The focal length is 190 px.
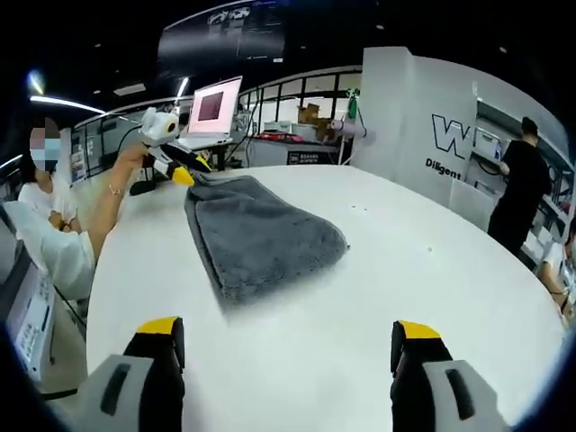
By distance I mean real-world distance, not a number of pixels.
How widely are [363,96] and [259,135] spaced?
1645 millimetres

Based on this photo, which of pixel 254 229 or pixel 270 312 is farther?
pixel 254 229

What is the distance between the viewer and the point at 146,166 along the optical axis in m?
0.322

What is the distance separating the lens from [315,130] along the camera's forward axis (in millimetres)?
2421

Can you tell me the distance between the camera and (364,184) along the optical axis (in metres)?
0.723

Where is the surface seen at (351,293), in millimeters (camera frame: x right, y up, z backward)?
(82, -82, -229)

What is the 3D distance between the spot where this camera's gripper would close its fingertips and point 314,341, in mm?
73

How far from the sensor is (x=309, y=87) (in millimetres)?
3434

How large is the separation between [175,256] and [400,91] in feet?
9.479

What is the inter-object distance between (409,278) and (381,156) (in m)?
2.494

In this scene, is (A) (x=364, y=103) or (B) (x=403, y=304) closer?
(B) (x=403, y=304)

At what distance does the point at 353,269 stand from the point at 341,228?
12.5 centimetres

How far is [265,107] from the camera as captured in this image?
4784mm

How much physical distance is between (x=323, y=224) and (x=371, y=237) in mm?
148

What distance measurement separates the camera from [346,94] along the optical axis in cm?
282.5

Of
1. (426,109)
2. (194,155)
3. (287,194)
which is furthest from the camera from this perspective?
(426,109)

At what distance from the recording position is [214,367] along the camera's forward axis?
131 mm

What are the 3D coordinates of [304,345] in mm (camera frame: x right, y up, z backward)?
(16, -114, -165)

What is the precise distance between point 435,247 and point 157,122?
2.178 ft

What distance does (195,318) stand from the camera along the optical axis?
17.5 centimetres

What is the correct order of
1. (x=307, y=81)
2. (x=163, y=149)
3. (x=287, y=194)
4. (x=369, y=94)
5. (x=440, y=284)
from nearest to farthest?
1. (x=440, y=284)
2. (x=163, y=149)
3. (x=287, y=194)
4. (x=369, y=94)
5. (x=307, y=81)

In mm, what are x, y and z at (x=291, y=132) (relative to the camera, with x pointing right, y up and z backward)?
(35, 1460, -2533)

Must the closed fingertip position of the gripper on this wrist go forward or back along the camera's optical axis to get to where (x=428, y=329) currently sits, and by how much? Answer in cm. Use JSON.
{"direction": "back", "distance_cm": 5.6}

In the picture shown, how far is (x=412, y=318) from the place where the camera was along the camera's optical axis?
0.627ft

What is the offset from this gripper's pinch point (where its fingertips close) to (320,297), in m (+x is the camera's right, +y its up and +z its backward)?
(0.028, -0.027, -0.095)

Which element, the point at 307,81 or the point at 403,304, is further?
the point at 307,81

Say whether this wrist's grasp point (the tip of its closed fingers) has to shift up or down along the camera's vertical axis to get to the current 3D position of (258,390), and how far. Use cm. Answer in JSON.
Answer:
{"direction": "down", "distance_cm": 8.2}
